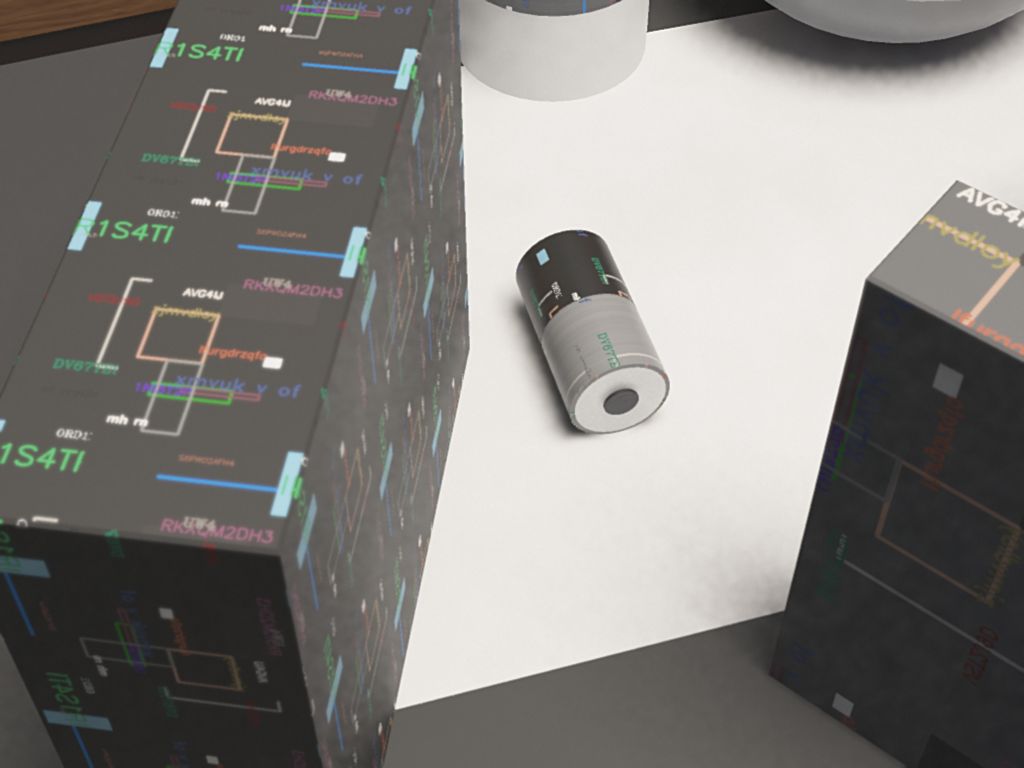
Compute the depth of the spot at (206,435) in camera coordinates. Answer in a sentence.
The distance between the lens and the spot at (206,435) is 29 cm.
Could you tell me how far apart the battery located at (591,332) and the spot at (862,590) really are? Answer in a sentence.
Going straight from the battery located at (591,332) to the spot at (862,590) covers 13 cm.
Quick check: how far is the spot at (241,594) from the spot at (127,756)? Answer in a sentence.
The direct distance between the spot at (241,594) and the spot at (127,756) works out to 8 cm.
